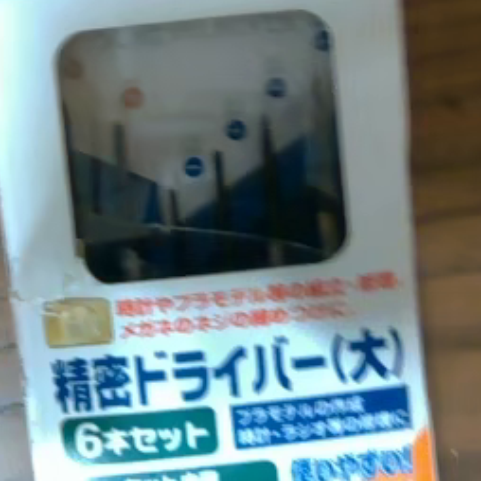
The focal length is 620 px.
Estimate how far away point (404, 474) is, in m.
0.113
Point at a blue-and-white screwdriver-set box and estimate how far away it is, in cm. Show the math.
Location: (190, 2)
Opposite edges: (2, 230), (410, 197)
Size in the image = sqrt((410 - 2)^2 + (230 - 197)^2) = 409 px
Physical size: about 7.3 cm
Distance from the camera = focal length * physical size / size in the image = 620 * 7.3 / 409 = 11.1 cm
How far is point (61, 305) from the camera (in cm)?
10.9
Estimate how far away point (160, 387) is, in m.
0.110
